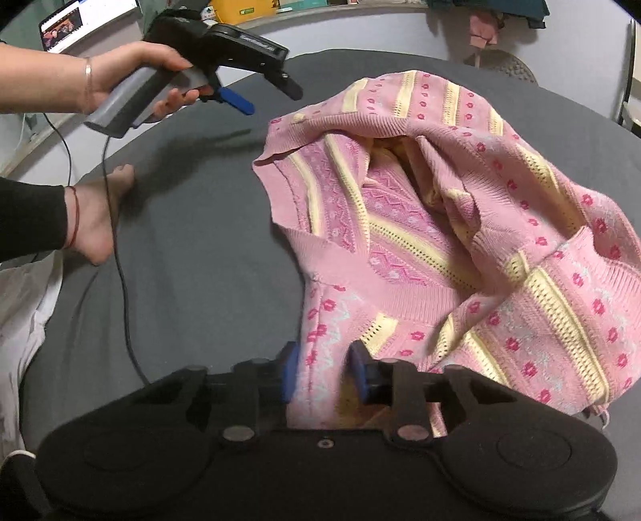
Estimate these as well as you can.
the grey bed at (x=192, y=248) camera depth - 229 millimetres
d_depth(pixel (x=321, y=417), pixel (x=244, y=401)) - 53 millimetres
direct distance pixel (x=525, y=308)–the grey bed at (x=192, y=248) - 234 millimetres
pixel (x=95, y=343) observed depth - 201 millimetres
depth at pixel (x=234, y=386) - 79 millimetres
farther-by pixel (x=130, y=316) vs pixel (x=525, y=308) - 99 millimetres
